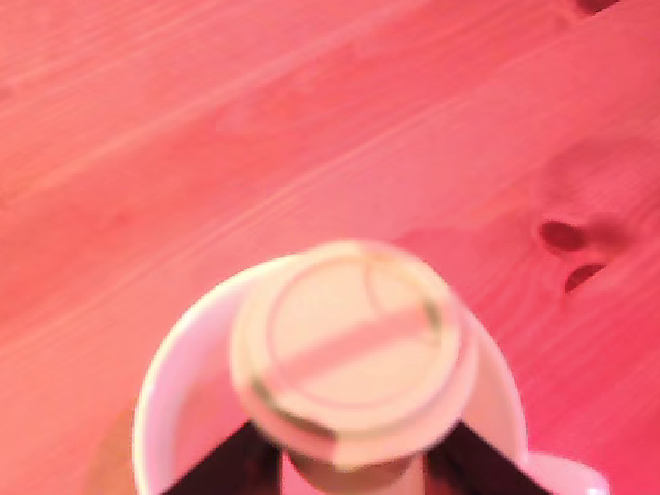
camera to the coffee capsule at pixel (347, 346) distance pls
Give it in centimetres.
It's 9.1 centimetres away.
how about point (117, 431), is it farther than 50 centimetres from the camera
No
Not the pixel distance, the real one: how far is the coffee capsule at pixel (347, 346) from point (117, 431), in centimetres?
Looks like 15.4 centimetres.
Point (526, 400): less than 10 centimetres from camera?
No
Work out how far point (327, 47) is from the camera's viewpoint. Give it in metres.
The depth is 0.304 metres.
